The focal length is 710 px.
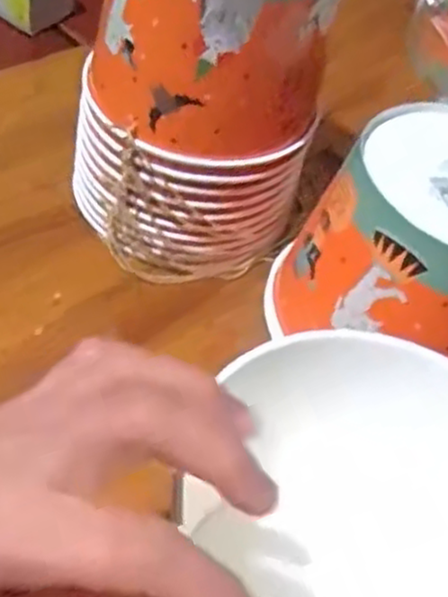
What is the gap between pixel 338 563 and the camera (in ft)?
1.292

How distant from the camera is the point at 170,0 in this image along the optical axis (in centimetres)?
36.7

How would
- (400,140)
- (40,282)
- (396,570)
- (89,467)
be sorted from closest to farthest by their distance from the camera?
(89,467) < (396,570) < (400,140) < (40,282)

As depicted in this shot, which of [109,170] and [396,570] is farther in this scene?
[109,170]

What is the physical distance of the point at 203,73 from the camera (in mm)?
391

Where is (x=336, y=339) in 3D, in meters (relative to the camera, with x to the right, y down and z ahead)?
(0.048, 0.017, 0.327)

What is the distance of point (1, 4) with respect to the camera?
0.955 metres

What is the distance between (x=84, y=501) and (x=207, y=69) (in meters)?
0.259

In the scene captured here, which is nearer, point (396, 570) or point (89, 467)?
point (89, 467)

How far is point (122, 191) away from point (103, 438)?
27.5 centimetres

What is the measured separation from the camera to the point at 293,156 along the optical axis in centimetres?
46.6

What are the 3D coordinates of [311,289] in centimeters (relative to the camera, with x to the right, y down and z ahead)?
(5.3, -0.6, 45.1)

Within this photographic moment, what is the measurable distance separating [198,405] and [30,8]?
35.61 inches

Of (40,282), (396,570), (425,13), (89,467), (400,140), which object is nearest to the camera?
(89,467)

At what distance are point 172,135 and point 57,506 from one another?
0.867 feet

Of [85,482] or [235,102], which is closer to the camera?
[85,482]

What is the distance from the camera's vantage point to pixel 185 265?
506 mm

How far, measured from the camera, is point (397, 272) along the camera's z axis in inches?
15.42

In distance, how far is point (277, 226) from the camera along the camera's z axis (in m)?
0.519

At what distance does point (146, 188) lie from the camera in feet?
1.480

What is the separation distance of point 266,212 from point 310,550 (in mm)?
212

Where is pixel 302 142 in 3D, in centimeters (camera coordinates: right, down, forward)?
(5.1, -10.1, 45.9)

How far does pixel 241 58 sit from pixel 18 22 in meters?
0.729
